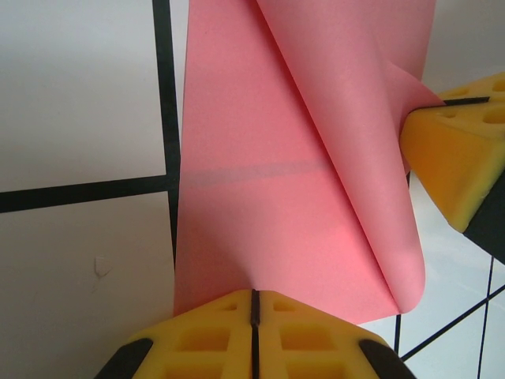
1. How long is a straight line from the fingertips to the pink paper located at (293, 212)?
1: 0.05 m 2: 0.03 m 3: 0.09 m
2
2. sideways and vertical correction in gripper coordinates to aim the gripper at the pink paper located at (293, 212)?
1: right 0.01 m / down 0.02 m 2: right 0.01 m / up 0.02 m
2
